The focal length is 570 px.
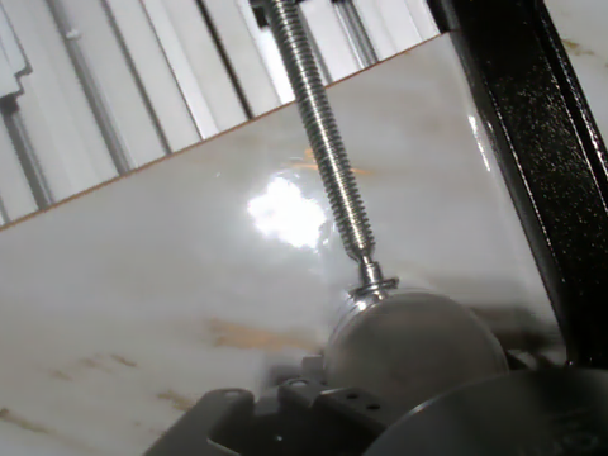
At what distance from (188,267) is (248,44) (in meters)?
0.12

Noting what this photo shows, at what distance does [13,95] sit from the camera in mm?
303

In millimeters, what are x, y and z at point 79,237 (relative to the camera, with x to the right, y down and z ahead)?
(-115, 5, 296)

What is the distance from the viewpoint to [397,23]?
297mm

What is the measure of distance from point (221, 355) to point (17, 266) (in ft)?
0.37

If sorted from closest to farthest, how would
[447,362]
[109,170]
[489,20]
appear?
[447,362]
[489,20]
[109,170]

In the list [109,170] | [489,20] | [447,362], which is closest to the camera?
[447,362]

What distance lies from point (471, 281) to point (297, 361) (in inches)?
3.80

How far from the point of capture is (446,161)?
28.9cm

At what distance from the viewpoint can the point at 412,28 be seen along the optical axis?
29.7 centimetres

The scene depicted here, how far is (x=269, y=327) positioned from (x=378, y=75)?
140mm

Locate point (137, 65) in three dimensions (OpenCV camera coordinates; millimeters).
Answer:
(-87, -85, 303)

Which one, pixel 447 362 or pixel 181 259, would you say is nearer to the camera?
pixel 447 362

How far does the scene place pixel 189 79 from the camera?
0.30 metres

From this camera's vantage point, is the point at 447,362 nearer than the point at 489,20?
Yes

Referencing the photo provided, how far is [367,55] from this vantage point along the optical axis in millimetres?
297

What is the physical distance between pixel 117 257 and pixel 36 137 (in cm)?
7.7

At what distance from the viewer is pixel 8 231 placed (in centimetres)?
29.7

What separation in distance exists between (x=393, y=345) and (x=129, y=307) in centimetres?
14.5

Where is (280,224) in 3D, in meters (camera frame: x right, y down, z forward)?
(-0.012, -0.002, 0.292)

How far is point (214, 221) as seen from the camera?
29.3 cm

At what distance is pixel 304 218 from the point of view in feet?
0.96
